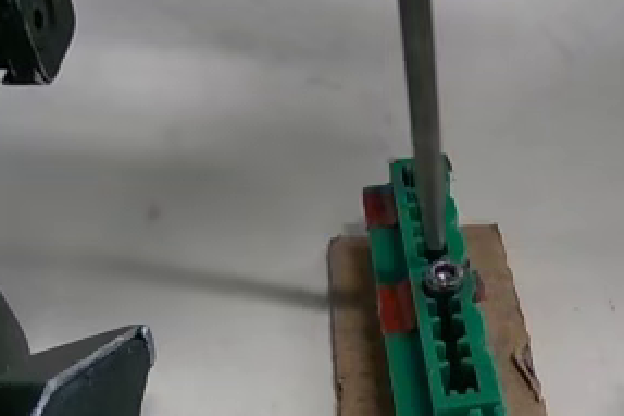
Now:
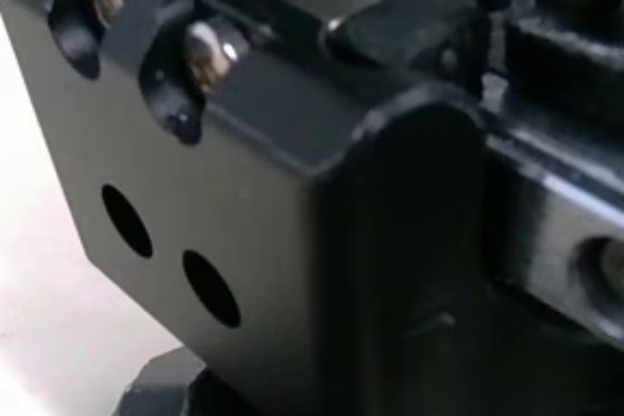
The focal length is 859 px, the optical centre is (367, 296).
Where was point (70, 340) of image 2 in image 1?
out of view
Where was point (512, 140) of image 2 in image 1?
out of view
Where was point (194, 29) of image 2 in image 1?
out of view
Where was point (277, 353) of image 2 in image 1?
out of view
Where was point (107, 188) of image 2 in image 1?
out of view
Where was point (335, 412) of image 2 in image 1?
out of view
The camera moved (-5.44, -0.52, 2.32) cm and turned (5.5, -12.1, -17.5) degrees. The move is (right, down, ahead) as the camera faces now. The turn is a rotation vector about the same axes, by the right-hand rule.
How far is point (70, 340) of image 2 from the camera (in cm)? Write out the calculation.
Same point in image 1: out of view, so can't triangulate
Depth by eye ≈ 11.1 cm
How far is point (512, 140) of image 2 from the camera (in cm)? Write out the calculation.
Same point in image 1: out of view, so can't triangulate
Depth by eye ≈ 5.3 cm
